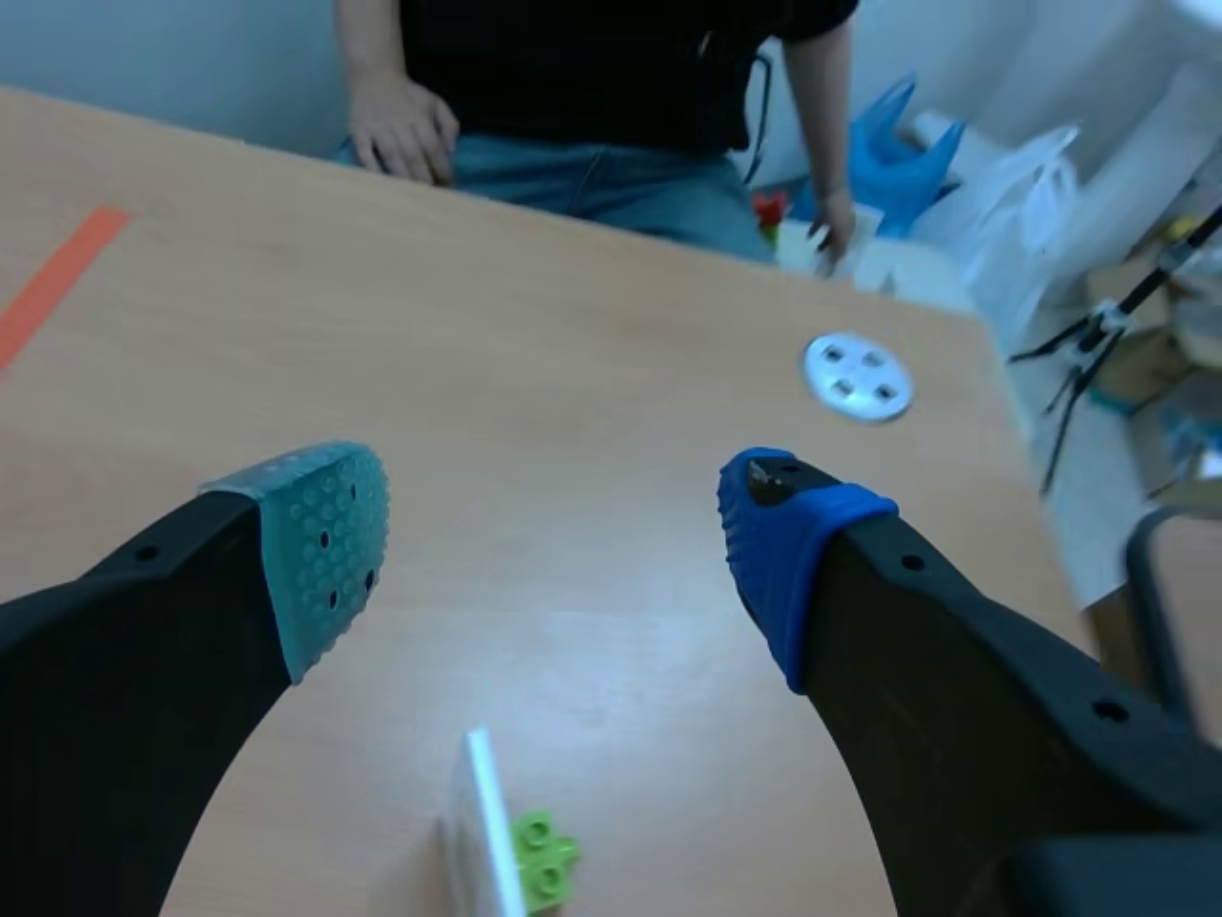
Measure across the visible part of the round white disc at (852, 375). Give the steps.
Actual size ~ 7.9 cm
Edge pixels: (805, 355), (910, 400)
Size in pixels = sqrt((910 - 805)**2 + (400 - 355)**2) = 114 px
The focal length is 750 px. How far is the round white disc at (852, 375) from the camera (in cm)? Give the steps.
Distance from the camera = focal length * actual size / size in pixels = 750 * 7.9 / 114 = 52.0 cm
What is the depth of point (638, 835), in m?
0.304
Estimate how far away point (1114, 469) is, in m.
1.894
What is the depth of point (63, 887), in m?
0.075
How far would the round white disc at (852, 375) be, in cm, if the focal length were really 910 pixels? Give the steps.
Distance from the camera = focal length * actual size / size in pixels = 910 * 7.9 / 114 = 63.1 cm
